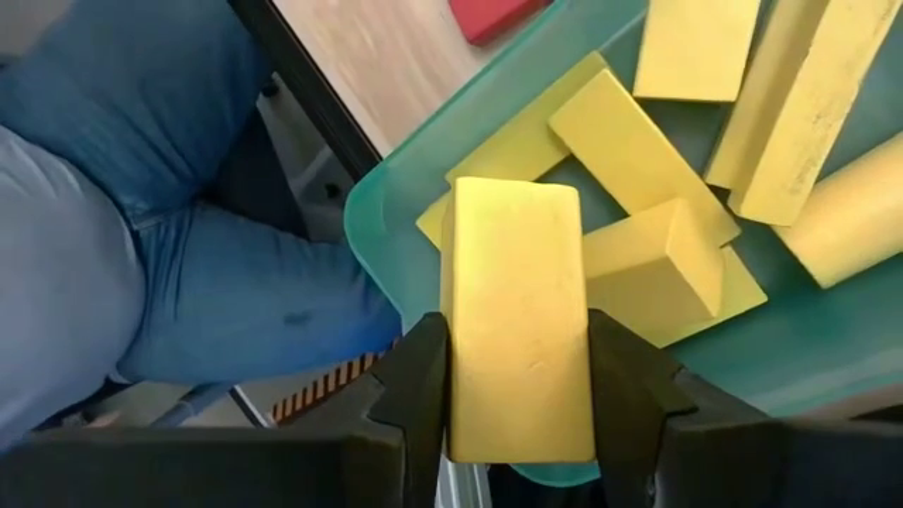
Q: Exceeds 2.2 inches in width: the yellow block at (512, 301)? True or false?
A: false
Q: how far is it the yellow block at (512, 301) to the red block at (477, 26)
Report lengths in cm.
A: Around 13.1 centimeters.
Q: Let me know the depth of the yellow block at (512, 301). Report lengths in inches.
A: Depth: 3.7 inches.
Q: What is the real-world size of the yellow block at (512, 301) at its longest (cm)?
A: close to 5.9 centimeters
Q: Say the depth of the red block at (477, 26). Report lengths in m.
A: That's 0.179 meters.
